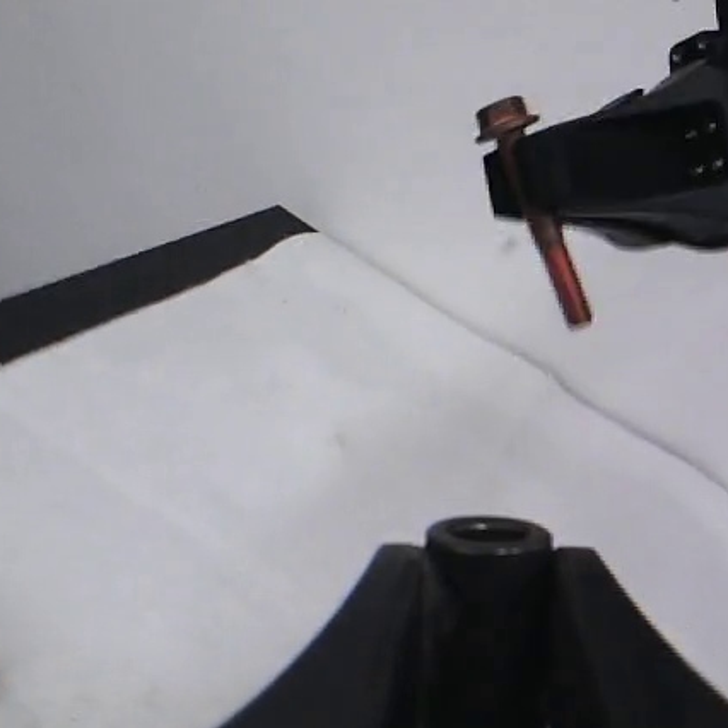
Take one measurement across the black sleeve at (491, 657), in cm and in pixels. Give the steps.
Real size ≈ 1.6 cm
Endpoints: (426, 656), (547, 658)
Size in the image = √((547 - 426)² + (658 - 656)²) = 121 px
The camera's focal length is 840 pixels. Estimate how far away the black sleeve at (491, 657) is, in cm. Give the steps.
Distance from the camera = focal length · real size / size in the image = 840 · 1.6 / 121 = 11.1 cm
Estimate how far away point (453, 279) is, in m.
0.767
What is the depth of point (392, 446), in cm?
63.0
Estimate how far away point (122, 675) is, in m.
0.426
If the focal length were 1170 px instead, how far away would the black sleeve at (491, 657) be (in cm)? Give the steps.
Distance from the camera = focal length · real size / size in the image = 1170 · 1.6 / 121 = 15.5 cm
